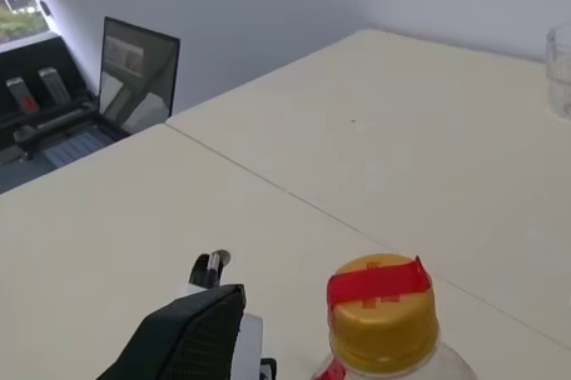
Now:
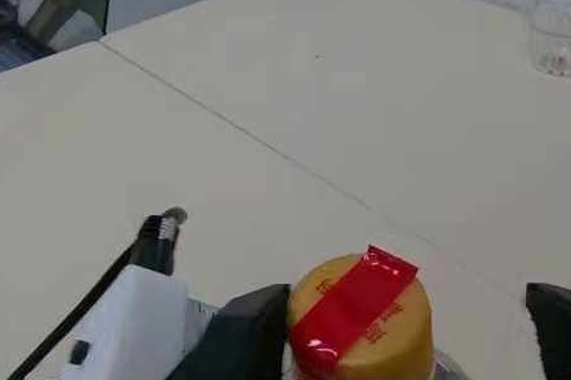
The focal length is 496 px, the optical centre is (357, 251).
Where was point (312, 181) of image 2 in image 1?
[350, 233]
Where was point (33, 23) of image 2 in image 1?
[111, 108]
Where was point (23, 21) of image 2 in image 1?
[103, 108]
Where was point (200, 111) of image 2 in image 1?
[251, 177]
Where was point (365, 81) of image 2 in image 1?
[398, 140]
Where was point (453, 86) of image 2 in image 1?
[481, 138]
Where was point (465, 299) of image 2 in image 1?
[492, 335]
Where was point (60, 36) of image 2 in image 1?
[134, 117]
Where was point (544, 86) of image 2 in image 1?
[568, 132]
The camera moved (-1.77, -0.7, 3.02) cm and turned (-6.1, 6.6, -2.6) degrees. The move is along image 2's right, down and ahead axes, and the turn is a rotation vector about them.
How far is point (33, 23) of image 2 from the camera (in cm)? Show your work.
Same point in image 1: (111, 108)
Lens distortion: small
Corrected for the turn = (111, 108) rotated by (6.1, -6.6, 2.6) degrees = (32, 23)
Shift in x = 32 - 33 = -1 px, too small to triangulate
Depth by eye ≈ 92.5 cm
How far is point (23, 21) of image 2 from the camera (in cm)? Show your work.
Same point in image 1: (103, 108)
Lens distortion: small
Corrected for the turn = (103, 108) rotated by (6.1, -6.6, 2.6) degrees = (22, 22)
Shift in x = 22 - 23 = -1 px, too small to triangulate
Depth by eye ≈ 94.7 cm
